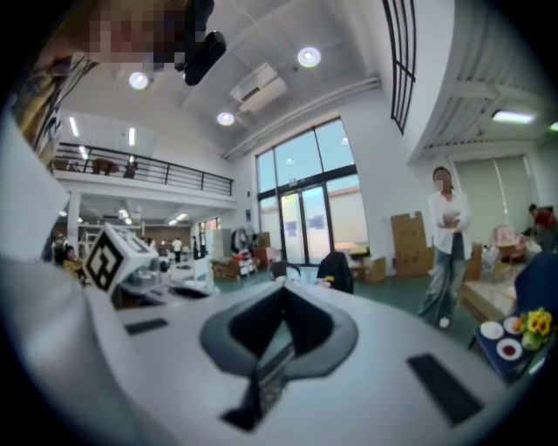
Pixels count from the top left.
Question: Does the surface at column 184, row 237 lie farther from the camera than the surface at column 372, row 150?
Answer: yes

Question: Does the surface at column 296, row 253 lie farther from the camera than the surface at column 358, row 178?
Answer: yes

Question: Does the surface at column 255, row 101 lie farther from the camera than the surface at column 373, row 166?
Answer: yes

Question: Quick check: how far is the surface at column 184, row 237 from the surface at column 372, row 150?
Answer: 9.82 metres

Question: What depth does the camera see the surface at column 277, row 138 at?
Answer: 3.97 metres

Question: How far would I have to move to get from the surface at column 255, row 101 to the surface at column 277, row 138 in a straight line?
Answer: 1.34 metres

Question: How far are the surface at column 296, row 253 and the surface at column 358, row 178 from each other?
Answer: 2.61 metres

